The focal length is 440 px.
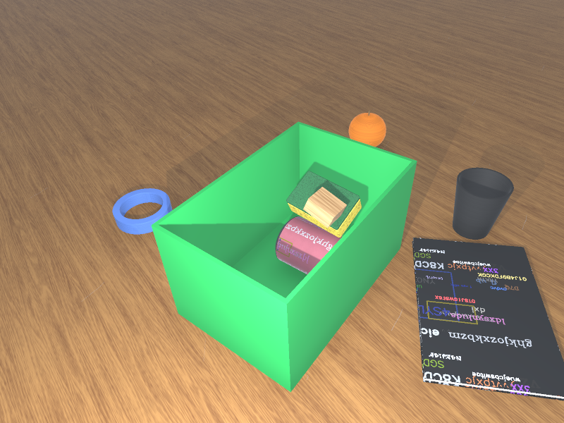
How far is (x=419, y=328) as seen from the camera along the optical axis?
0.59 meters

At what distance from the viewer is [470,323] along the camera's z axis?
588 millimetres

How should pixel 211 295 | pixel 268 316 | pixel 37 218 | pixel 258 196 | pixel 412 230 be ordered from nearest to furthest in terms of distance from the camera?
pixel 268 316 < pixel 211 295 < pixel 258 196 < pixel 412 230 < pixel 37 218

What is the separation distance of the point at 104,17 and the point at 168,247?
1572mm

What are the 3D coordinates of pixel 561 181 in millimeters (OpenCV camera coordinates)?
(529, -57, 833)

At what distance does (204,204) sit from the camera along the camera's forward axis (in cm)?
57.9

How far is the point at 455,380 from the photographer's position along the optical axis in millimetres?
528

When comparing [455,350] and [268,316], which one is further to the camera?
[455,350]

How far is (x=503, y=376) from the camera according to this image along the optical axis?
53.0cm

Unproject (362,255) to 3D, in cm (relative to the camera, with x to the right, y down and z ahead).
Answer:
(10.3, 5.6, 56.3)

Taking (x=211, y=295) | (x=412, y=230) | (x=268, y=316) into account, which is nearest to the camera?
(x=268, y=316)

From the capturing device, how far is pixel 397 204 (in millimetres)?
606

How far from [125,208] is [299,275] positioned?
0.35 metres

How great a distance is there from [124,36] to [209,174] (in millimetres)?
964

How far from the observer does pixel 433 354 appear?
1.823 ft

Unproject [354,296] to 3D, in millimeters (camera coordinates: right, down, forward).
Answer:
(100, 117, 604)

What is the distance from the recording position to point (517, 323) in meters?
0.59

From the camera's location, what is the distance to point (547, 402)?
1.685ft

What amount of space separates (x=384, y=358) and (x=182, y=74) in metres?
1.02

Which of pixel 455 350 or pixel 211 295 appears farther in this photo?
pixel 455 350

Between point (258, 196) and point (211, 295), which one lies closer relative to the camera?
point (211, 295)

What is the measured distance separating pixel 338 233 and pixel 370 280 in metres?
0.09

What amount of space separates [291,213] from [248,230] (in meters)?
0.12
